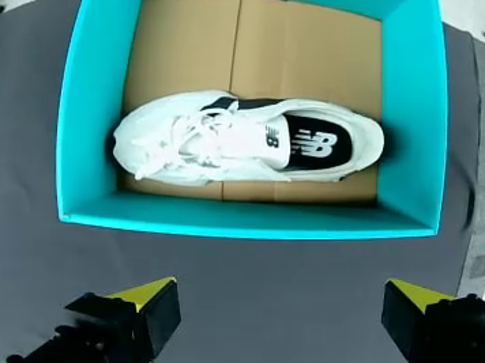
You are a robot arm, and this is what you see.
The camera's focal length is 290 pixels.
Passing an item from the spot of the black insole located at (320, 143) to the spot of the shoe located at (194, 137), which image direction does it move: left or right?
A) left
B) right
A
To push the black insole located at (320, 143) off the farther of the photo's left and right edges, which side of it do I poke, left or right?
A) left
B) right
B
